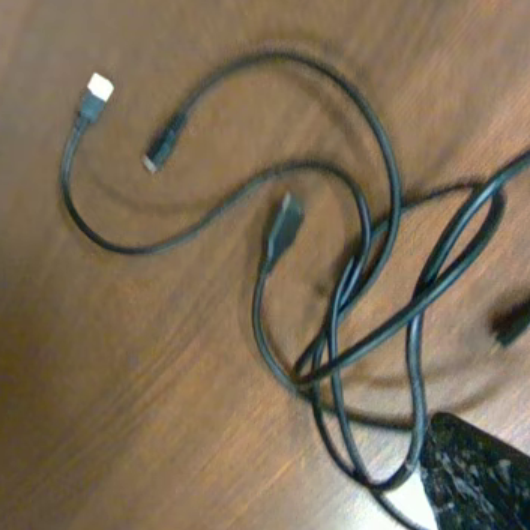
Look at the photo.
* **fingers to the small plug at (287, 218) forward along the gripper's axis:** 0.209m
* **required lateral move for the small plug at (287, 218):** Right
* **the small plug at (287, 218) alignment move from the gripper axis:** 0.053m to the right, then 0.035m down
